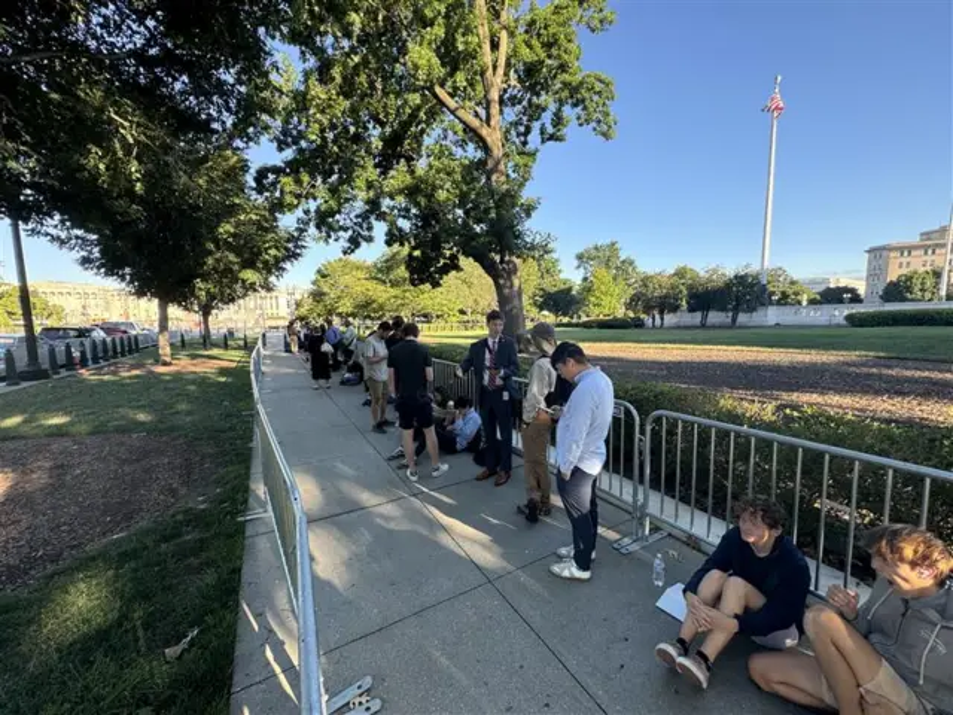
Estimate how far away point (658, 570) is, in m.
2.996
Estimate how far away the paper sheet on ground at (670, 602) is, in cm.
273.6
